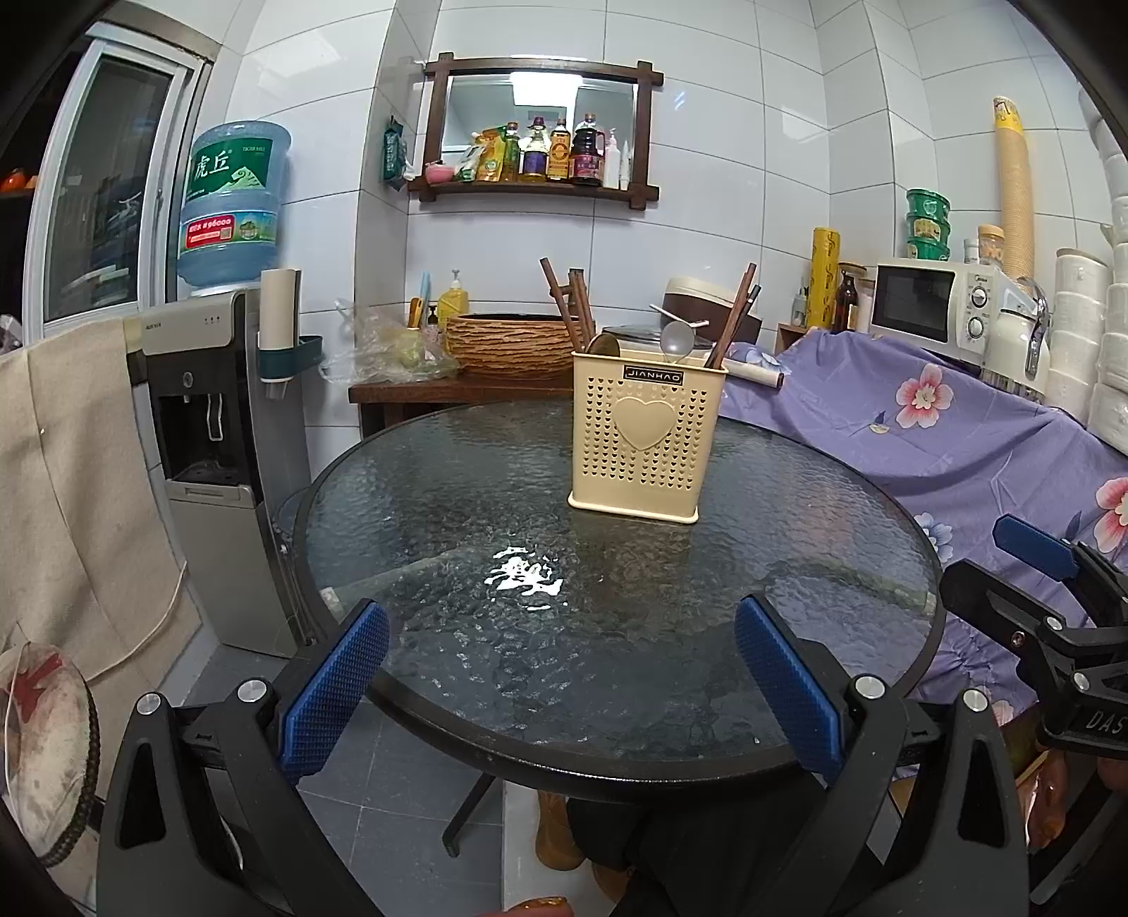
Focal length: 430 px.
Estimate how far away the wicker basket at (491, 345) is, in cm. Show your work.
Actual span ≈ 14.2 cm
Edges: (508, 314), (508, 376)
Span in the image = 376 − 314 = 62 px
Depth = focal length × actual span ÷ span in the image = 430 × 14.2 ÷ 62 = 98.5 cm
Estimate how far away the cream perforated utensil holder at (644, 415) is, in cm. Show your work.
Actual span ≈ 13.1 cm
Edges: (574, 428), (711, 441)
Span in the image = √((711 − 574)² + (441 − 428)²) = 138 px
Depth = focal length × actual span ÷ span in the image = 430 × 13.1 ÷ 138 = 40.8 cm
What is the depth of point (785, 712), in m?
0.07
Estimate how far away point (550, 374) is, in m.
1.01
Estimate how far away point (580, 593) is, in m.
0.32
